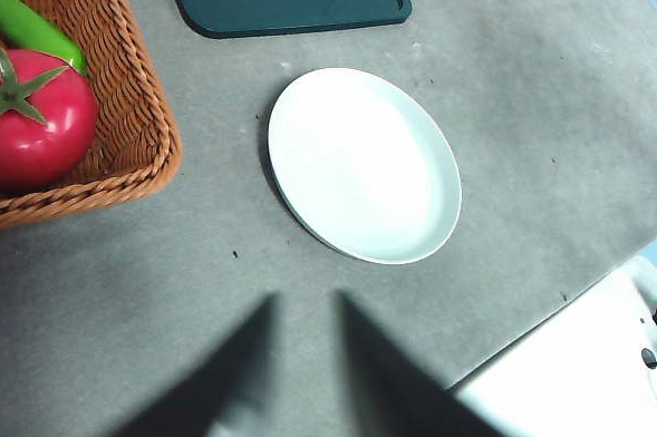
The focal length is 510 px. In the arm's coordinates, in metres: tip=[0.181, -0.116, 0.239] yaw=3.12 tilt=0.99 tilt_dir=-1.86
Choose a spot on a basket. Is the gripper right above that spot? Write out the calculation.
Basket: pixel (133, 105)
Spot straight below the gripper: (170, 428)
Gap right in the image: about -0.059 m
Gap up in the image: about 0.176 m
Image right, in the arm's axes = (cos(yaw), sin(yaw)) = (cos(3.12), sin(3.12)) = (-1.000, 0.022)
Image up, in the arm's axes = (-sin(yaw), cos(yaw)) = (-0.022, -1.000)
Move = gap right * image right + gap up * image up = -0.059 * (-1.000, 0.022) + 0.176 * (-0.022, -1.000) = (0.055, -0.177) m
Goal = tip + move = (0.181, -0.116) + (0.055, -0.177) = (0.236, -0.293) m
Length of the move = sqrt(0.055^2 + (-0.177)^2) = 0.185 m
Lined up (within 0.02 m)? 0.185 >= 0.02, so no
